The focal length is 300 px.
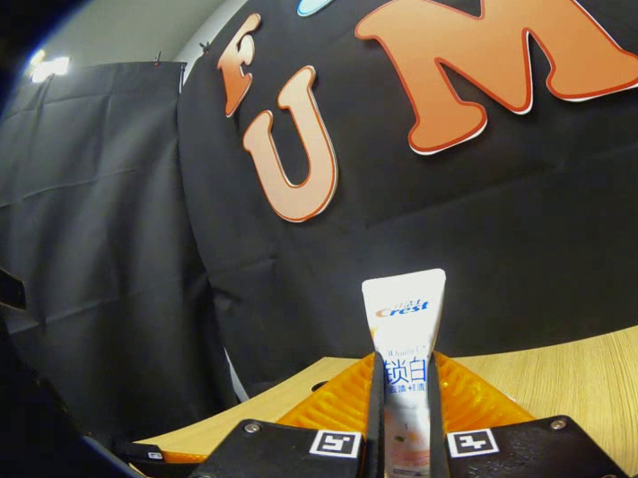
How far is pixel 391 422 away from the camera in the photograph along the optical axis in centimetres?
10.4

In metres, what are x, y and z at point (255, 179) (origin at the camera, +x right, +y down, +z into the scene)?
(-0.150, -0.147, 0.630)

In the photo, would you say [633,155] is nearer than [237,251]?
Yes

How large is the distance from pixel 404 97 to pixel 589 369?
480mm

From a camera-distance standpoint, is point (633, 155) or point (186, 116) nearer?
point (633, 155)

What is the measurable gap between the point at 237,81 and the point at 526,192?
2.331 ft

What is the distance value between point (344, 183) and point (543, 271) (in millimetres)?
330

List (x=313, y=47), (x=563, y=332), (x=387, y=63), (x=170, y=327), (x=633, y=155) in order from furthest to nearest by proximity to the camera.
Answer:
(x=170, y=327) → (x=313, y=47) → (x=387, y=63) → (x=563, y=332) → (x=633, y=155)

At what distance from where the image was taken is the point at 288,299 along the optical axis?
0.64m

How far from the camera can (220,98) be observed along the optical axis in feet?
2.27

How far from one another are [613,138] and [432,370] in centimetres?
32.7

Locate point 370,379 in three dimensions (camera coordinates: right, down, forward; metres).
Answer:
(0.018, 0.071, 0.113)

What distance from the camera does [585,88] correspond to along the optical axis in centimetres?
16.5

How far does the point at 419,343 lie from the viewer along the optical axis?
127 mm

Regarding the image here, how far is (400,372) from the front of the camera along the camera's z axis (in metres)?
0.12

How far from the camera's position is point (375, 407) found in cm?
9.0

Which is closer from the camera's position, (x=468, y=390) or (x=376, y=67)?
(x=468, y=390)

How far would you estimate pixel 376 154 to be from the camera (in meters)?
0.40

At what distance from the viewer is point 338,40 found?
0.38 m

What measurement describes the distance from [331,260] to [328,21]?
509 mm

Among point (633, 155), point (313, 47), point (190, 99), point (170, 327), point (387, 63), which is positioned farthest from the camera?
point (190, 99)

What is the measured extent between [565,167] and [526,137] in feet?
0.20

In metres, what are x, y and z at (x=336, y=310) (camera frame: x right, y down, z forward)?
(0.030, 0.158, 0.545)
